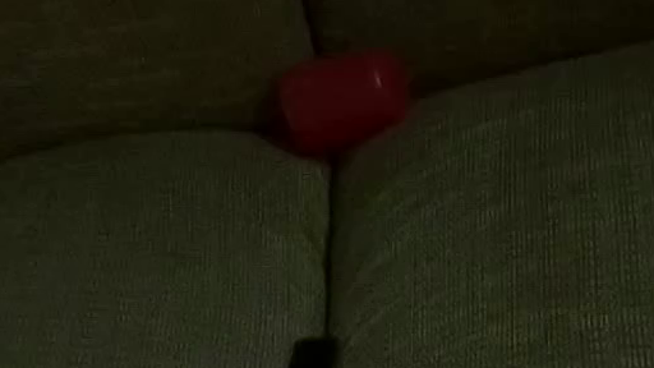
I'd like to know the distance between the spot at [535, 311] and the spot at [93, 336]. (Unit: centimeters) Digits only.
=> 30.4
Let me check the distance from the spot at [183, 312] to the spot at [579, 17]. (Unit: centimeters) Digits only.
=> 36.9
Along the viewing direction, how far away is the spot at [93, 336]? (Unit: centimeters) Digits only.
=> 65.7
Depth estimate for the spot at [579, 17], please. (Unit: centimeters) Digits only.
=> 71.6
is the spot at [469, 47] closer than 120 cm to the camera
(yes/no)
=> yes
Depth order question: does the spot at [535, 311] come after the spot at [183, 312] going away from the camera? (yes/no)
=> no
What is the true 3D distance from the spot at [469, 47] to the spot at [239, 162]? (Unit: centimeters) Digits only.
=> 20.5
